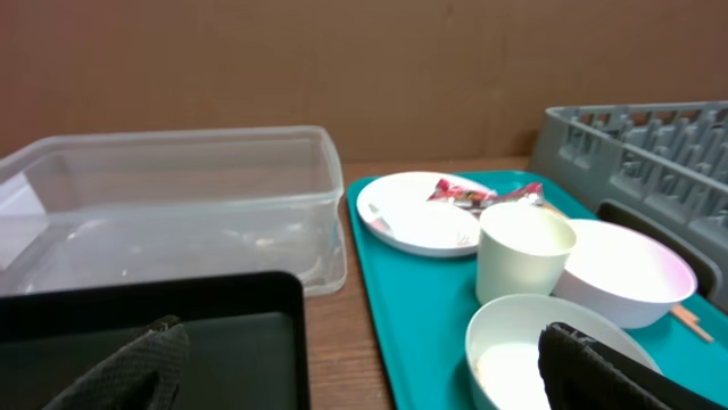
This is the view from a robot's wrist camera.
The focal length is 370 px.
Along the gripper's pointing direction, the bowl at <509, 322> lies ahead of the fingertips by 14.9 centimetres.
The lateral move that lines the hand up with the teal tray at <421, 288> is 5.5 centimetres right.
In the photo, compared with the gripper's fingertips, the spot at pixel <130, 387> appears lower.
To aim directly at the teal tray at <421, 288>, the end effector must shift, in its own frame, down.
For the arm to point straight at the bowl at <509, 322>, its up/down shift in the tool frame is 13.7 centimetres down.
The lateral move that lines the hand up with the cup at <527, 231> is 14.5 centimetres right.
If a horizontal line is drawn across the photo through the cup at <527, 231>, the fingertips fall below it.
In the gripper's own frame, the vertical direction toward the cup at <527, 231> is down.
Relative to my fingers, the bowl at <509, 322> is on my right.
